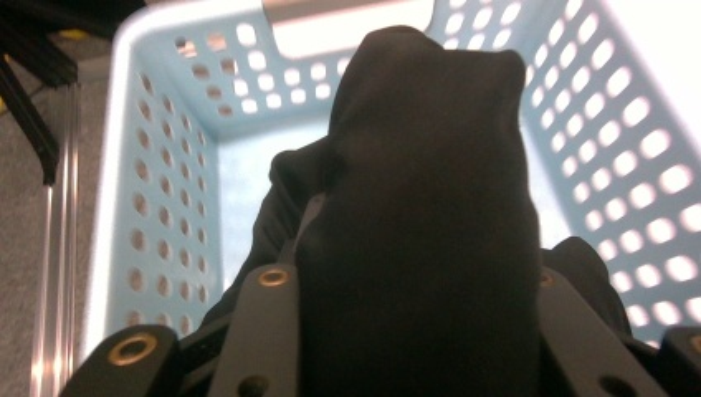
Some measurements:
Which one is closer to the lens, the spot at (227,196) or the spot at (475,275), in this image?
Pretty sure it's the spot at (475,275).
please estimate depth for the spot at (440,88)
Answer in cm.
It's about 7.7 cm away.
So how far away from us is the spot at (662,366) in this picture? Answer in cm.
That's 6.1 cm.
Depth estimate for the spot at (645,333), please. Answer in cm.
About 15.4 cm.
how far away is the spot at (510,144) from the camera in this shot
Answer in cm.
Roughly 7.2 cm from the viewpoint.
